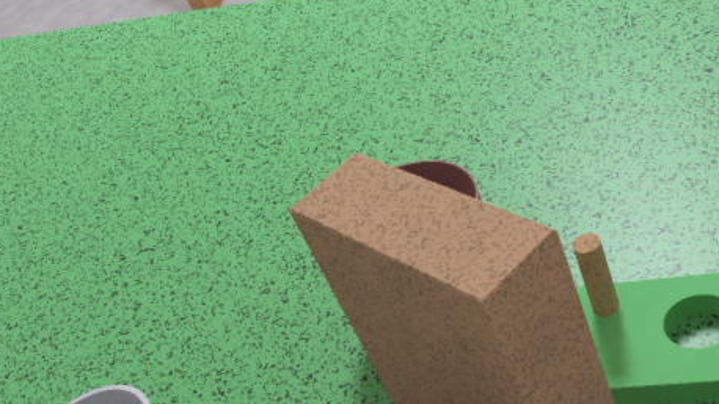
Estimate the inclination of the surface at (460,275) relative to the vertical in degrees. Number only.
90
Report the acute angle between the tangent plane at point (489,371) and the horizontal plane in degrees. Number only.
90
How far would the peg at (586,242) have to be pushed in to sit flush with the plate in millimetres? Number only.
49
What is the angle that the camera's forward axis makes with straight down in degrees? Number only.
55
